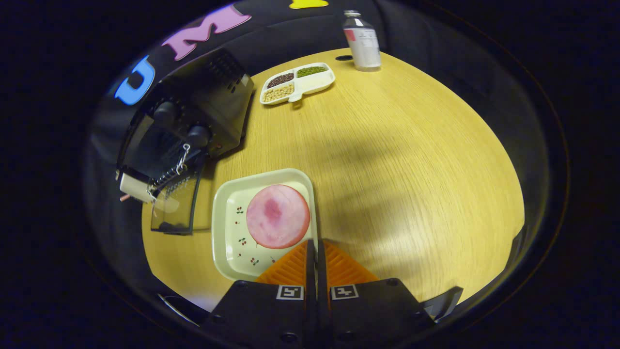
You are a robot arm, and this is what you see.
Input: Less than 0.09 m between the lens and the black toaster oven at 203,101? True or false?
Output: false
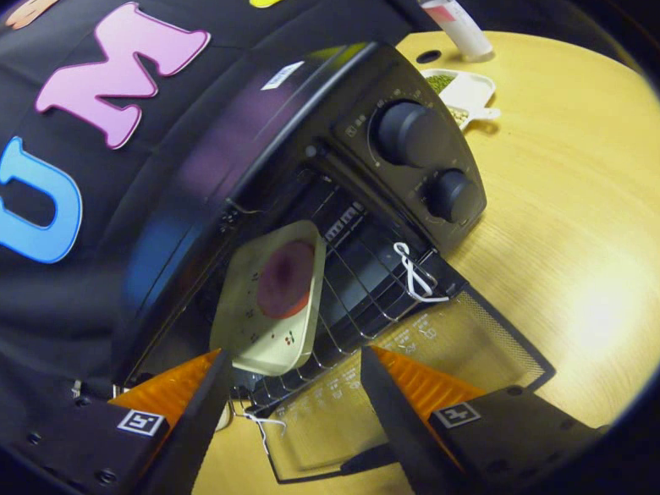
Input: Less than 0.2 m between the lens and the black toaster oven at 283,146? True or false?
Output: true
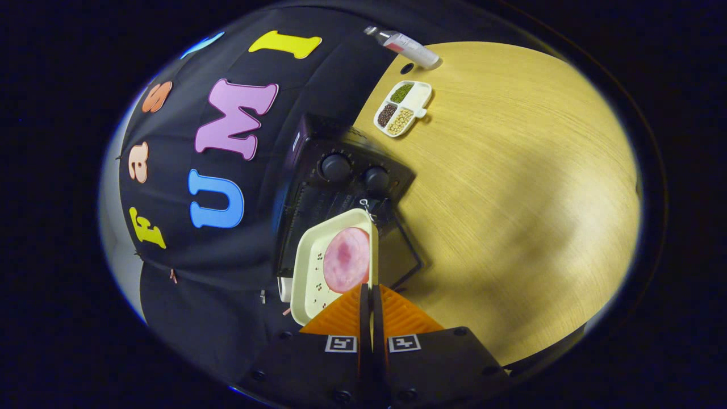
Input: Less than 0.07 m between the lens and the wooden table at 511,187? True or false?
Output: false
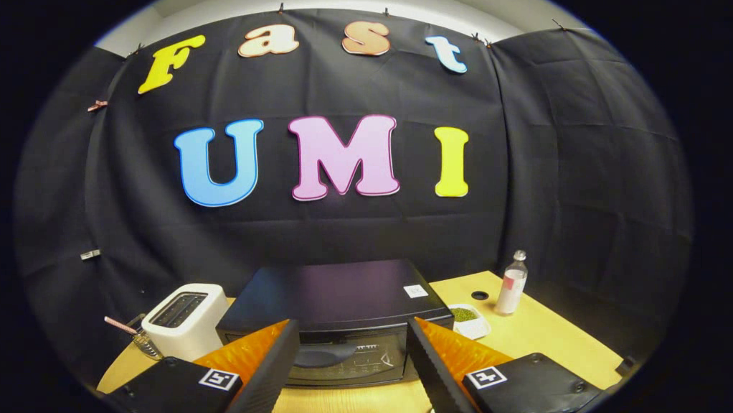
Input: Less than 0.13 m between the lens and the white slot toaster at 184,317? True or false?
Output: false
